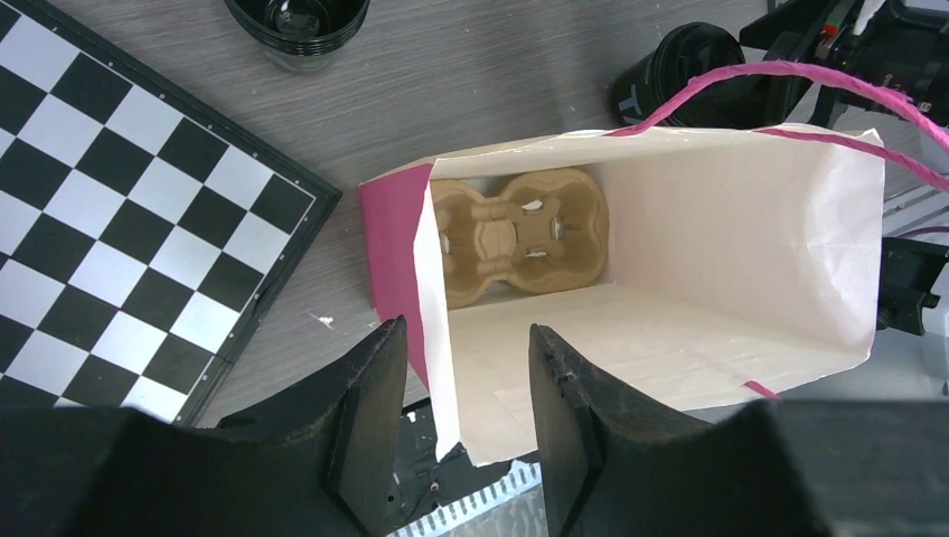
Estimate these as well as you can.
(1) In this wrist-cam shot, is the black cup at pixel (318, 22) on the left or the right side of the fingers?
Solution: Left.
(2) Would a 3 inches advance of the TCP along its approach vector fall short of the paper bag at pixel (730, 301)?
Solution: Yep.
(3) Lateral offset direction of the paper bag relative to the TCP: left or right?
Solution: Right.
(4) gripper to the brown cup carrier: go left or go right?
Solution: Right.
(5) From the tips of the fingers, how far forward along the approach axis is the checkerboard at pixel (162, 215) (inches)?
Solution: Approx. 6.8 inches.
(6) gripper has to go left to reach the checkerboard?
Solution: Yep.
